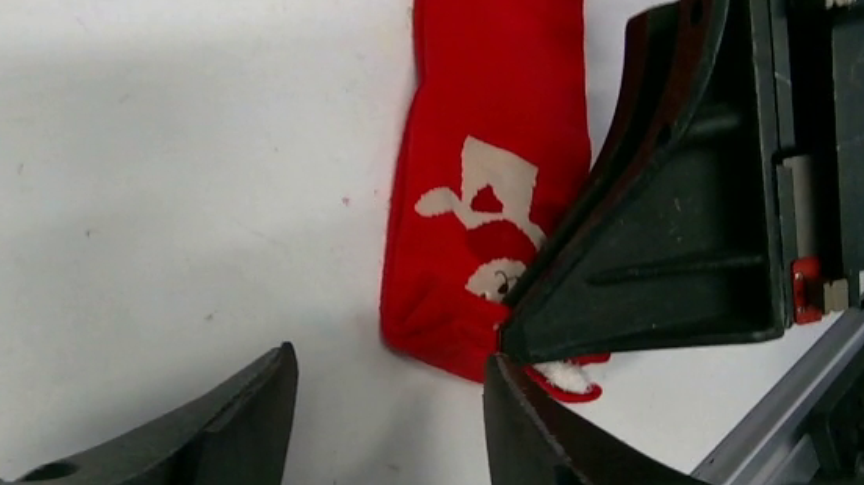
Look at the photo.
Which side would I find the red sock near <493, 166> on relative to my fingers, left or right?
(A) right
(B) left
A

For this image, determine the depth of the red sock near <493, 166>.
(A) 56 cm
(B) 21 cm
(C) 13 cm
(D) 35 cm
B

